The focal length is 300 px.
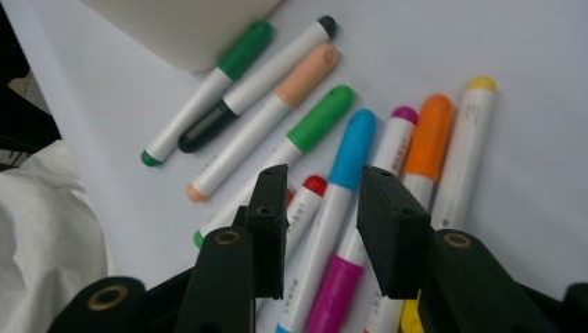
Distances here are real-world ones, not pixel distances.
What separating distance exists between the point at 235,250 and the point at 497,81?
0.561ft

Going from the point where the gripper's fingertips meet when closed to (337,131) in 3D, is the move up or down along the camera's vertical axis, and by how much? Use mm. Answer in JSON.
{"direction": "up", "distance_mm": 28}

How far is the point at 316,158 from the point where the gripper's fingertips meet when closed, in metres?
0.08

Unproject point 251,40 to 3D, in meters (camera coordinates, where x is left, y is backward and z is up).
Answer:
(0.029, -0.211, 0.088)

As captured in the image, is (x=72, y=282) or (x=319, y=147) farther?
(x=72, y=282)

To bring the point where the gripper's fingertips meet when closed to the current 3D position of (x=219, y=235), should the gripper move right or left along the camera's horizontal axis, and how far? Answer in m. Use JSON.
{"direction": "left", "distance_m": 0.026}

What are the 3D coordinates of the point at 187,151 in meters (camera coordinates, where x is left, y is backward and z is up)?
(0.075, -0.213, 0.010)

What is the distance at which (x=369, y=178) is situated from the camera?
93 millimetres

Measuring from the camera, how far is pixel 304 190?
0.17 metres

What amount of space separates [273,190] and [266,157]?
0.12 meters

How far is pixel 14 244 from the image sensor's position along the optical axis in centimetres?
30.7

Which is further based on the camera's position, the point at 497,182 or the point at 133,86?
the point at 133,86

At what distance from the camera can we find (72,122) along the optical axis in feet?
0.91

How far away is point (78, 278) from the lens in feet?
0.98

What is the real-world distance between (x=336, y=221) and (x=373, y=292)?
0.134 ft

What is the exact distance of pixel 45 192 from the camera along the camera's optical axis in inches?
13.38

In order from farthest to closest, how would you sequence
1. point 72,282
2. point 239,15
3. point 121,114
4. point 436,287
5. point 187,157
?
point 72,282 > point 121,114 > point 187,157 > point 239,15 > point 436,287

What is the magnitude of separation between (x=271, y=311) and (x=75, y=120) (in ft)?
0.82

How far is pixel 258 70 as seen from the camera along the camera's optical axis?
21.9 cm

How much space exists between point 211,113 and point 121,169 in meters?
0.10

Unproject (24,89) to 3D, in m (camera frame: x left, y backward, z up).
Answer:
(1.314, -1.461, 0.375)

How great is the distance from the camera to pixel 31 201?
33.0 centimetres

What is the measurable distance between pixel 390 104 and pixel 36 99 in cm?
184.8

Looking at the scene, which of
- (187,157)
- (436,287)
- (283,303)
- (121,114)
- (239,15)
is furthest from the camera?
(121,114)

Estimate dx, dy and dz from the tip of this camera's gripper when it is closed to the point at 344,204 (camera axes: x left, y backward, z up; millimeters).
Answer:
(-19, -54, -15)

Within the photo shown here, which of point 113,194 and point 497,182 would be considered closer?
point 497,182

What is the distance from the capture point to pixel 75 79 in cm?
29.1
